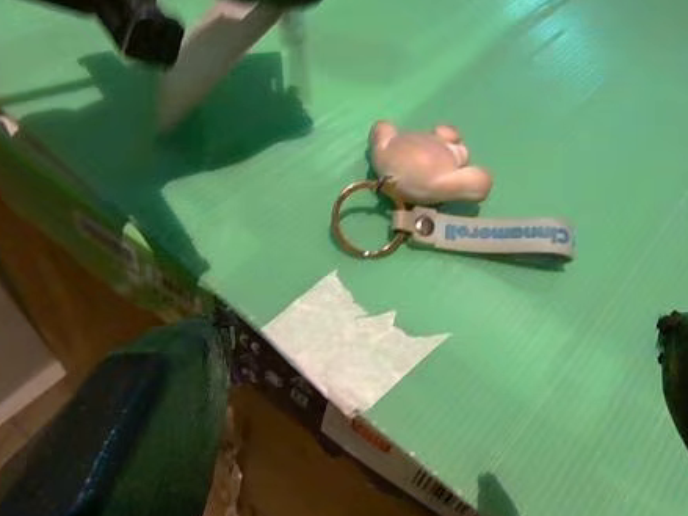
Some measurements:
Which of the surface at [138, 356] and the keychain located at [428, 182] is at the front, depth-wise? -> That's the surface at [138, 356].
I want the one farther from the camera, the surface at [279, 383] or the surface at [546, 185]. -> I'd go with the surface at [546, 185].
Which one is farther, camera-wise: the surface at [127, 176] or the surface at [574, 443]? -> I'd go with the surface at [127, 176].
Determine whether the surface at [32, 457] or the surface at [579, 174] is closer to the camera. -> It looks like the surface at [32, 457] is nearer.
